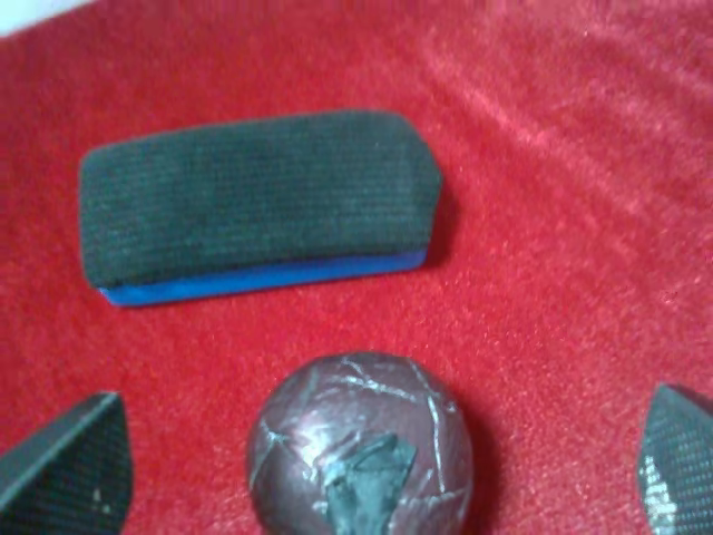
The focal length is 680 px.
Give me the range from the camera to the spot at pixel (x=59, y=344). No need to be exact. That's 22 cm.
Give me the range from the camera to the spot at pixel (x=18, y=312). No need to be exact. That's 23 cm.
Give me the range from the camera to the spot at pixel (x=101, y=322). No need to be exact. That's 23 cm.
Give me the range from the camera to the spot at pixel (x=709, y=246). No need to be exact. That's 24 cm.
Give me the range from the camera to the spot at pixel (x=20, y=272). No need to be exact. That's 24 cm.
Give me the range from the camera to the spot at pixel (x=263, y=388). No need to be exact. That's 21 cm.
